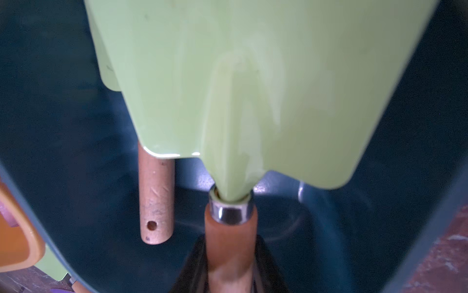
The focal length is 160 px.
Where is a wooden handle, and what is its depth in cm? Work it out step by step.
Location: (156, 170)
Edges: (139, 193), (173, 193)
Apparent span = 173 - 139 = 34 px
Actual span ≈ 2.2 cm
Distance from the camera = focal length · actual span / apparent span = 160 · 2.2 / 34 = 10.4 cm
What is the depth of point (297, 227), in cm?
12.7
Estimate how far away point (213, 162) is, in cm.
6.2
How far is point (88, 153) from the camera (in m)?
0.104
